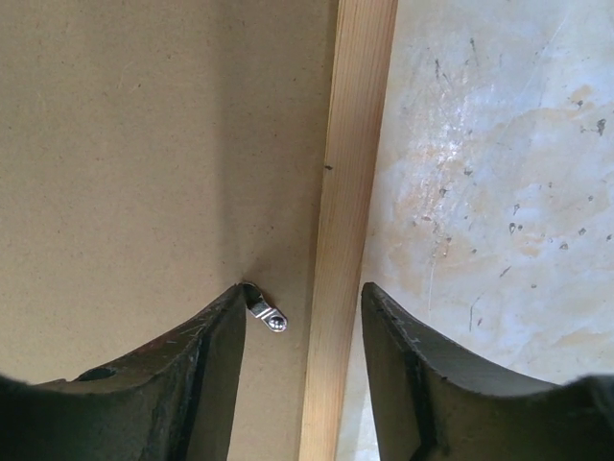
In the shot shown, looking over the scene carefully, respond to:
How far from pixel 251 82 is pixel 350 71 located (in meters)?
0.031

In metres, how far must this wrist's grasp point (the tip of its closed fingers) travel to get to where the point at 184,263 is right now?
0.045

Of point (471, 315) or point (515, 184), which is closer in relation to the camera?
point (515, 184)

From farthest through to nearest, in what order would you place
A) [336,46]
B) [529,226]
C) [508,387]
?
[529,226] > [336,46] > [508,387]

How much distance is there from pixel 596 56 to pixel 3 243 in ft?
0.691

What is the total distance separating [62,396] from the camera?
0.041 metres

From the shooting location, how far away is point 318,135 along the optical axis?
0.134m

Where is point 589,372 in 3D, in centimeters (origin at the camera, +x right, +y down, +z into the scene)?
(11.8, 5.9, 16.9)

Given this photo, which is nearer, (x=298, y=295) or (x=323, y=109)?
(x=323, y=109)

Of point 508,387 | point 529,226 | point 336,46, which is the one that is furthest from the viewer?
point 529,226

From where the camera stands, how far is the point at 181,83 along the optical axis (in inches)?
5.09

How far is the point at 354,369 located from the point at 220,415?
0.083 meters

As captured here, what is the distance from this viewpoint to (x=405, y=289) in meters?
0.159

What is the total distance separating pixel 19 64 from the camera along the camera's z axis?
0.129 m

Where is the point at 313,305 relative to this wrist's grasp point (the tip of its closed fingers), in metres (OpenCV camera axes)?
(0.004, 0.008, 0.011)

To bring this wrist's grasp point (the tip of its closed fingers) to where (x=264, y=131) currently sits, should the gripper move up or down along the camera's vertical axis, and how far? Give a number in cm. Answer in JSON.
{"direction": "up", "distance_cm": 5.3}

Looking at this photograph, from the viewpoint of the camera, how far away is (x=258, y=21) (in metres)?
0.122

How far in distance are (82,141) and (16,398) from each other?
0.120m

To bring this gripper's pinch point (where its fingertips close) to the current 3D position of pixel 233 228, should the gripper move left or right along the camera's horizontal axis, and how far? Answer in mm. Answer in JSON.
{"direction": "left", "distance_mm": 25}

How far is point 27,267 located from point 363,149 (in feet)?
0.437

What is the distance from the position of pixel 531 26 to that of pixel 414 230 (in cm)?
7.2

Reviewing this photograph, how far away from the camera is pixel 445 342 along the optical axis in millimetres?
91

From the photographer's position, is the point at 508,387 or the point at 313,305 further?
the point at 313,305

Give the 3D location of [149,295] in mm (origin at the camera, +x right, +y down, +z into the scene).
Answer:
(-61, 25, 161)

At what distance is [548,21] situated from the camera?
12.0 centimetres

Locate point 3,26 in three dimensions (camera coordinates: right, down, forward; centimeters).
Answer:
(-9.1, -6.1, 12.5)

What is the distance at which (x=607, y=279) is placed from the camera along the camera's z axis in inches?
5.97
